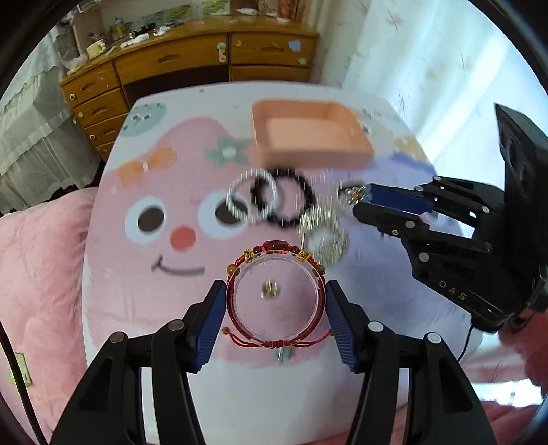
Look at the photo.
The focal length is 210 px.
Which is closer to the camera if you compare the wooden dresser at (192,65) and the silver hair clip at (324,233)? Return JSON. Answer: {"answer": "silver hair clip"}
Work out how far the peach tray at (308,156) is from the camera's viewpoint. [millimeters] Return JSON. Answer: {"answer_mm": 271}
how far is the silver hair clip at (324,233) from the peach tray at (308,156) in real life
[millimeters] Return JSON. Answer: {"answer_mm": 106}
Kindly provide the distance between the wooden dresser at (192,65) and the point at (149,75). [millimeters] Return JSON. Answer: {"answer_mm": 193}
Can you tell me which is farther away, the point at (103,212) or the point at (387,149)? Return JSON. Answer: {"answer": "point at (387,149)"}
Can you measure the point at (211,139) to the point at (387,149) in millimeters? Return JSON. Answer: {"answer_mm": 328}
